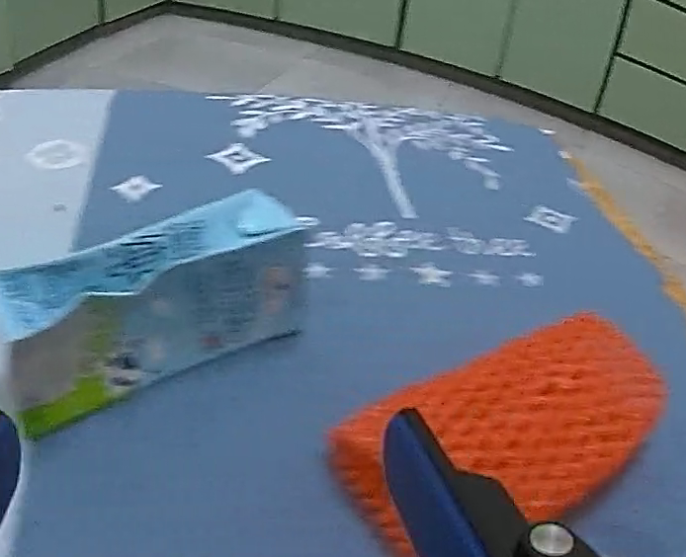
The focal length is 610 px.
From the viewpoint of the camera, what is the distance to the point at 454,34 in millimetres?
1888

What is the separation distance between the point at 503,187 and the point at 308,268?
159 mm

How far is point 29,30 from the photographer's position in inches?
58.21

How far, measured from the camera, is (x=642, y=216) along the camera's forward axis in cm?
150.4

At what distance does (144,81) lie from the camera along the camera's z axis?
159.8 cm

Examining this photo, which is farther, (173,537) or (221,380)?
(221,380)

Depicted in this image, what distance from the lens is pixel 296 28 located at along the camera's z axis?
2060 millimetres

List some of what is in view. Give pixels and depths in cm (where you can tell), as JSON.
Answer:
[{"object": "orange foam net sleeve", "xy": [506, 422]}, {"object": "crushed light-blue milk carton", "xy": [150, 313], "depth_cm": 19.2}]

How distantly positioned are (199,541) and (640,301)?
259mm

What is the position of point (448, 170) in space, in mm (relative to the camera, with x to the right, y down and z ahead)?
(66, -66, 368)

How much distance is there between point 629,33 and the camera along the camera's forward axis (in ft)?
5.503

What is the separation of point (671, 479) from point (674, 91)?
1.917 meters

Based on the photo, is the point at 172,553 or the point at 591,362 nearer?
the point at 172,553

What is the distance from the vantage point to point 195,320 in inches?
8.08

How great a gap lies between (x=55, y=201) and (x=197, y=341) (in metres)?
0.123

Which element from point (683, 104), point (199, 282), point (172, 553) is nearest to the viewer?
point (172, 553)

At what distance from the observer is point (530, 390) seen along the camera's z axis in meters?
0.208

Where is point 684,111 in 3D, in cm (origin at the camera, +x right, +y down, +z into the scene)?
(117.0, -52.9, 174.2)
